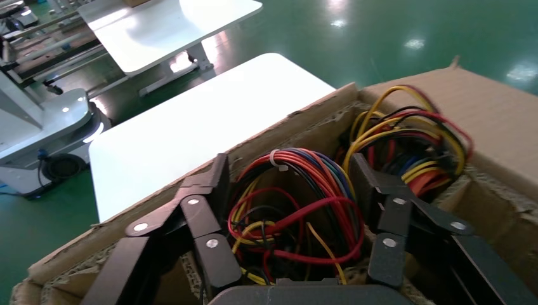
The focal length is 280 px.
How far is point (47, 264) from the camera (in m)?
0.161
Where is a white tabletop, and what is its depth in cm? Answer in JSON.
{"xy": [190, 126], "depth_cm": 68.8}
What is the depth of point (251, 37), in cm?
237.8
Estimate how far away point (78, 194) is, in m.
1.516
